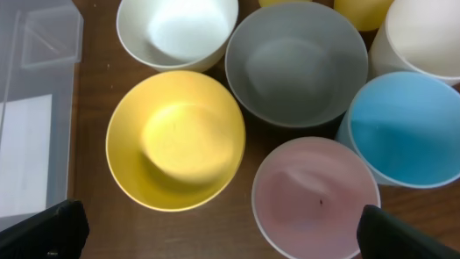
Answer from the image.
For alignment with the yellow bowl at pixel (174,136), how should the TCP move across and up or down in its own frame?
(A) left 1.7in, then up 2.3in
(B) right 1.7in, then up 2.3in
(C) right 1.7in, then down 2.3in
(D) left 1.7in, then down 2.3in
(D)
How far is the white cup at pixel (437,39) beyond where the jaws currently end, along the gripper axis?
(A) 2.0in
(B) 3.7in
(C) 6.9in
(C)
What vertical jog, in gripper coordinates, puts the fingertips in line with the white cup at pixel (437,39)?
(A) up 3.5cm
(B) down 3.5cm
(A)
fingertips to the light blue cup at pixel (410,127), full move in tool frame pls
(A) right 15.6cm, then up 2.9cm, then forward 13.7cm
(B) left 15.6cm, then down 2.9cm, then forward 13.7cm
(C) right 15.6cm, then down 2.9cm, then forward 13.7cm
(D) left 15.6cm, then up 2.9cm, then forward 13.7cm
(C)
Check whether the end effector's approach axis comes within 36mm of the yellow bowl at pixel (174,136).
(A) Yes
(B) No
(B)
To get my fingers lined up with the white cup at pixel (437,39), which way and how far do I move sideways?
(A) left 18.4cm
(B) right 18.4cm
(B)
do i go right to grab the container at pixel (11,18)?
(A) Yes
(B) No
(B)
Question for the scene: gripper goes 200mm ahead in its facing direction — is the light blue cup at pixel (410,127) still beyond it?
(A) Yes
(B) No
(B)
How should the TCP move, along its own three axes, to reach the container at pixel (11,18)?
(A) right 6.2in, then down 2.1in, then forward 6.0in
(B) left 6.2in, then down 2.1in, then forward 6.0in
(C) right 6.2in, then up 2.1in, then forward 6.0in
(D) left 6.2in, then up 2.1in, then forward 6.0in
(D)
